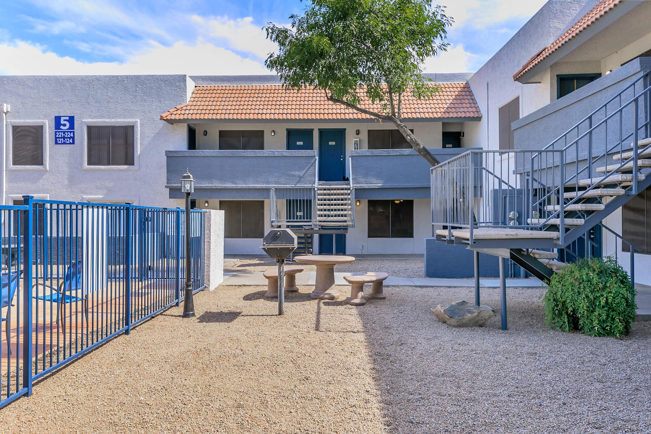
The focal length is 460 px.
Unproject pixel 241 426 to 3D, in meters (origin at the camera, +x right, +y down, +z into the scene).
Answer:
(-0.67, 1.66, 3.68)

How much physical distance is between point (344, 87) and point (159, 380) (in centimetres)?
934

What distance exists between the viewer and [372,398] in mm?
4266

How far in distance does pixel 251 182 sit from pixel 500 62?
30.5 ft

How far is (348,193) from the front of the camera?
1625 centimetres

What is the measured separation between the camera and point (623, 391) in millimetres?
4387

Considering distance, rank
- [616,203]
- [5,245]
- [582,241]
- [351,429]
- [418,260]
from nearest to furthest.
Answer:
[351,429] < [616,203] < [5,245] < [582,241] < [418,260]

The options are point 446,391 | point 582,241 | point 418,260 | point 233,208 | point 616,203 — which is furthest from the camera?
point 233,208

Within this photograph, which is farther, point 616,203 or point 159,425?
point 616,203

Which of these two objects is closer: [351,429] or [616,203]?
[351,429]

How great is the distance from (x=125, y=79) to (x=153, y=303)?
43.3ft

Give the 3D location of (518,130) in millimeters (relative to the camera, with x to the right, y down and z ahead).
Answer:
(4713, -2126, 11367)

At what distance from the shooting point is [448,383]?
15.2 ft

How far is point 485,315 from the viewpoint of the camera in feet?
22.9

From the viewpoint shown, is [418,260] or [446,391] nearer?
[446,391]

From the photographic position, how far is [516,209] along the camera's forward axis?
279 inches

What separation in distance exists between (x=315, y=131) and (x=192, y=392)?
15.7m

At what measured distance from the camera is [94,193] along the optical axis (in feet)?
58.3

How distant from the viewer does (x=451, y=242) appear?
7406 mm

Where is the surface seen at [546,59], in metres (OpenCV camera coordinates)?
(5.06, -3.61, 10.64)

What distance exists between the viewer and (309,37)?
465 inches

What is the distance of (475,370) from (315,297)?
4598 mm

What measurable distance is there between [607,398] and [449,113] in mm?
14337
